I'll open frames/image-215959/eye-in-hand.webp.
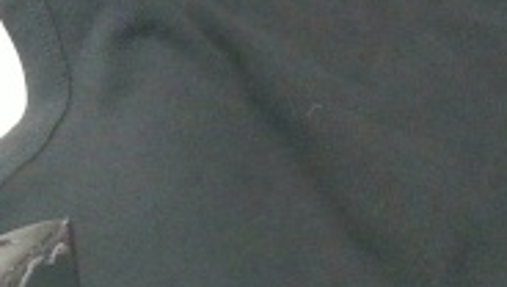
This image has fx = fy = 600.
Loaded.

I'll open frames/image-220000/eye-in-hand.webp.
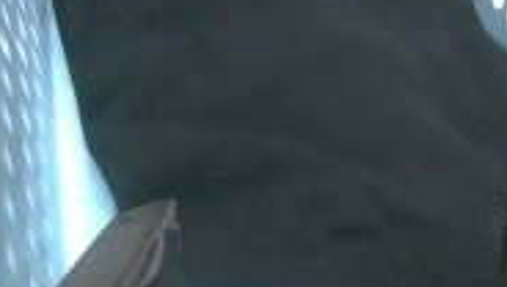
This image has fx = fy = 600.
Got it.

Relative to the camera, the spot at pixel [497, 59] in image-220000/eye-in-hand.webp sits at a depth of 0.25 m.
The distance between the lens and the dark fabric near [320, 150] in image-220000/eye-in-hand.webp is 0.20 m.
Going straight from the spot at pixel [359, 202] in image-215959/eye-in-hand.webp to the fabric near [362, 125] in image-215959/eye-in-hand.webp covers 0.03 m.
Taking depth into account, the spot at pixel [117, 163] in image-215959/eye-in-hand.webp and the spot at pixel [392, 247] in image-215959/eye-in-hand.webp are 0.08 m apart.
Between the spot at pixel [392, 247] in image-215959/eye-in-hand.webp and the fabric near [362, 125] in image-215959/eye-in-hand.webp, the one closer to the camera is the spot at pixel [392, 247] in image-215959/eye-in-hand.webp.
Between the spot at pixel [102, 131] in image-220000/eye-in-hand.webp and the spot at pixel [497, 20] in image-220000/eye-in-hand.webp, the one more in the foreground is the spot at pixel [102, 131] in image-220000/eye-in-hand.webp.
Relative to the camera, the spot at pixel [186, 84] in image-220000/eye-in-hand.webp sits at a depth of 0.22 m.
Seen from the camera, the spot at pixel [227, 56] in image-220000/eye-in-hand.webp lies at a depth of 0.23 m.
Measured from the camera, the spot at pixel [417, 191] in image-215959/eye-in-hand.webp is 0.16 m away.
